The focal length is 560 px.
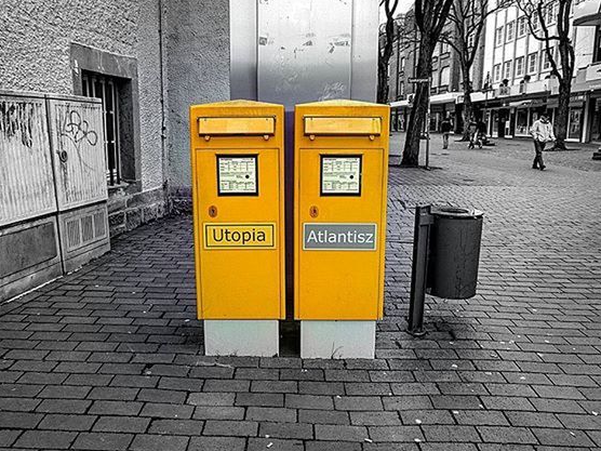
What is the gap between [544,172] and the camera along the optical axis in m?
18.6

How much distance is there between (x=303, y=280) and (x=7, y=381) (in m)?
1.98

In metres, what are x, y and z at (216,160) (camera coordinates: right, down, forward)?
(-0.54, -0.42, 3.57)

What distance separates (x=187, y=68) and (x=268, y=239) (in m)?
6.56

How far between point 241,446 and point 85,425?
88 centimetres

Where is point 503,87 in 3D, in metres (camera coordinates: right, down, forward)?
(17.52, -11.96, 48.09)

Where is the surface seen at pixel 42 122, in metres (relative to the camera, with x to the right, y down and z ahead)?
(-2.49, -0.99, 5.39)

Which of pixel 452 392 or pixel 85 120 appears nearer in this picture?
pixel 452 392

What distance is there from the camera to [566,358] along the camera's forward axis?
4022mm

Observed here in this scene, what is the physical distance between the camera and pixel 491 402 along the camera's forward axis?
337 cm

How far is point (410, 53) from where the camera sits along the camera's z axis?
6878cm

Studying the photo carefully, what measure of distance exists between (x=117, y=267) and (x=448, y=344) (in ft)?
12.1

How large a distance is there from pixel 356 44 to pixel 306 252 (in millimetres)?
1763

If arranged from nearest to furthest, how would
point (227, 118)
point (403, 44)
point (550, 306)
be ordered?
point (227, 118) < point (550, 306) < point (403, 44)

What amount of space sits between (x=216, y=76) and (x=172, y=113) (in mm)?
1000

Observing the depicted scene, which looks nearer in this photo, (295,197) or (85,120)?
(295,197)

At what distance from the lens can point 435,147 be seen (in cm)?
3436

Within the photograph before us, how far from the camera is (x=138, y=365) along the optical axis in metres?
3.80

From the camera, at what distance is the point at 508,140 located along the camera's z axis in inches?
1795

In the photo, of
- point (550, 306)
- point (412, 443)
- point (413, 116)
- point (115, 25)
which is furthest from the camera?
point (413, 116)

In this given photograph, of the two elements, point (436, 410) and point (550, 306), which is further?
point (550, 306)

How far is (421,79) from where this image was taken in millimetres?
16953

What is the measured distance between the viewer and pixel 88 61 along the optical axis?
692 centimetres
